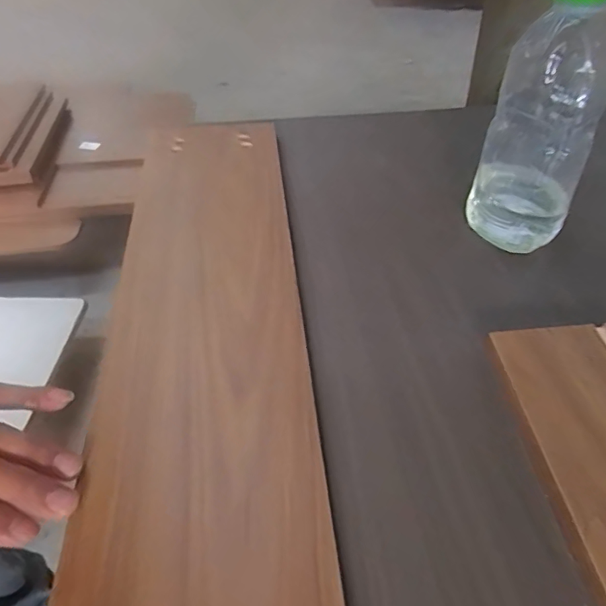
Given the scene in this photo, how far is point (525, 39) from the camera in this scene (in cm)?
35.1

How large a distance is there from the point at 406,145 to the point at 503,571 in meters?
0.455

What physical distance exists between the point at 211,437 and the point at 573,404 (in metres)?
0.238

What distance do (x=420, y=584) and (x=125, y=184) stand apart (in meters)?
1.330

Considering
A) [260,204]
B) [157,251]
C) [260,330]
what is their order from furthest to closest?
[260,204] → [157,251] → [260,330]

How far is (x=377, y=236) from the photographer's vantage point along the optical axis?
485mm

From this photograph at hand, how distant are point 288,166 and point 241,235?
156 millimetres

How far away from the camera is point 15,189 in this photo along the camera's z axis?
1349 millimetres

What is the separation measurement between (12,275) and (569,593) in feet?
4.598

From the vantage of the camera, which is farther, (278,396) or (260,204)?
(260,204)

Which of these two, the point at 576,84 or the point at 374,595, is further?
the point at 576,84

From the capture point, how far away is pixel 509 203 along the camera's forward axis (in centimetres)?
44.6

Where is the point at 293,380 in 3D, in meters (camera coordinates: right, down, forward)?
(-0.006, 0.053, 0.338)

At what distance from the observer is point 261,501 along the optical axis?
0.935 ft

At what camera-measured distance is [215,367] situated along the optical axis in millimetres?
352

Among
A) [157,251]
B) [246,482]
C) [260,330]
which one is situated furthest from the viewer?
[157,251]

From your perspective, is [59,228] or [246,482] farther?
[59,228]

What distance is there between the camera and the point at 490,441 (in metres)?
0.315

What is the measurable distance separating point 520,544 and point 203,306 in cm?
26.8

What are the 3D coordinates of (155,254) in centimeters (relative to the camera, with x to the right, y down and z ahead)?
(-12.8, -4.3, 43.5)

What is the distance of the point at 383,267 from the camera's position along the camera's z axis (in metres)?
0.454

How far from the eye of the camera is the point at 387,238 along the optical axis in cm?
48.3

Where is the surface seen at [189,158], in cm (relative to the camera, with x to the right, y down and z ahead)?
(-12.4, -15.9, 54.3)
